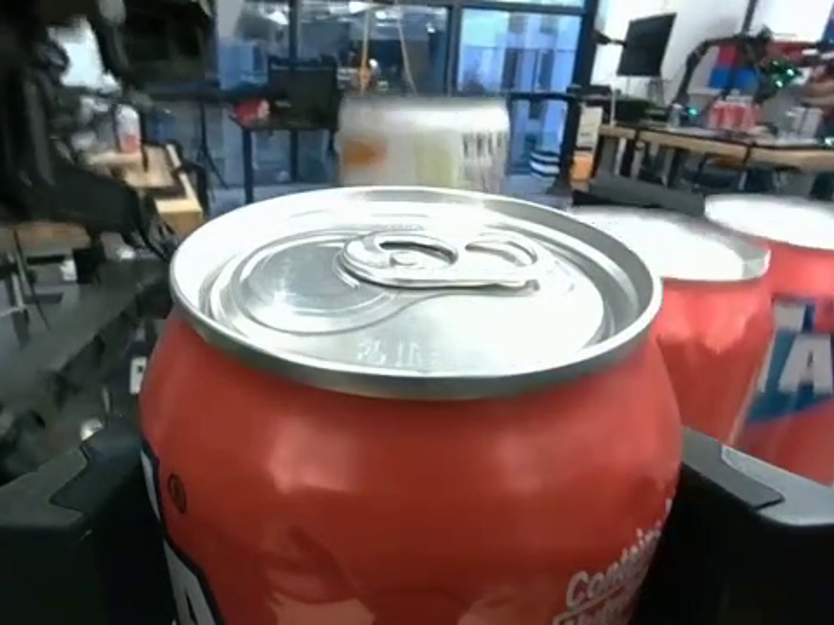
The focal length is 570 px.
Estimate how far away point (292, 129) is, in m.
3.580
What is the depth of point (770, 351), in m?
0.160
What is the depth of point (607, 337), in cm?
6.8
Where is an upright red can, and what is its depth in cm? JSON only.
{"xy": [416, 433], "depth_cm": 5.8}
